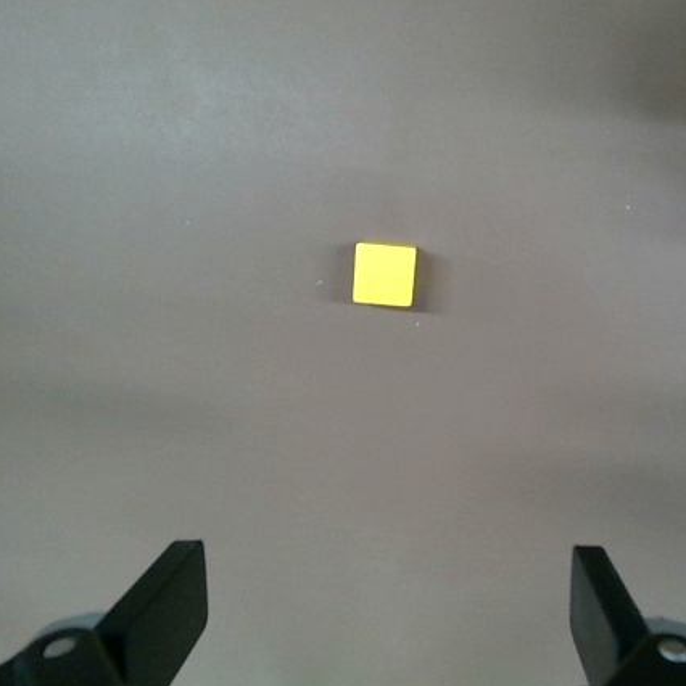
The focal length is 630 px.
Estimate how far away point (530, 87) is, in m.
0.532
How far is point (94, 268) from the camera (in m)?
0.569
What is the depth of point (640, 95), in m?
0.531
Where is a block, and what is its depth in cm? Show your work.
Position in the image: (384, 268)
Opposite edges: (382, 304), (386, 243)
Apparent size = sqrt((386 - 382)^2 + (304 - 243)^2) = 61 px
True size: about 5.1 cm
Distance from the camera = focal length * true size / apparent size = 630 * 5.1 / 61 = 52.7 cm
